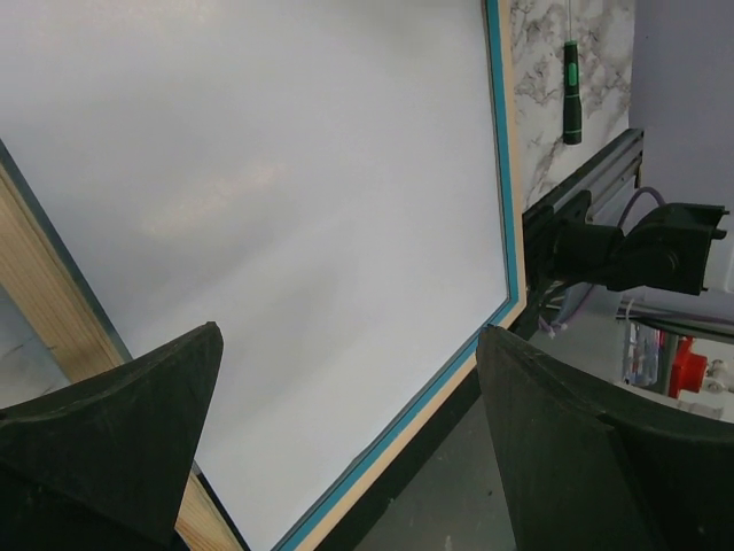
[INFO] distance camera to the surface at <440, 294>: 0.352 m.
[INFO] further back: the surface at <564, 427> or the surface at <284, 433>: The surface at <284, 433>.
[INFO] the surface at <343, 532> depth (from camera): 0.317 m.
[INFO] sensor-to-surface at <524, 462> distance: 0.105 m.
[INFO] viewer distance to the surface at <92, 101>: 0.161 m.
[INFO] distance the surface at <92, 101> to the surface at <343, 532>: 0.300 m.
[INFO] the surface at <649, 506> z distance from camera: 0.061 m.
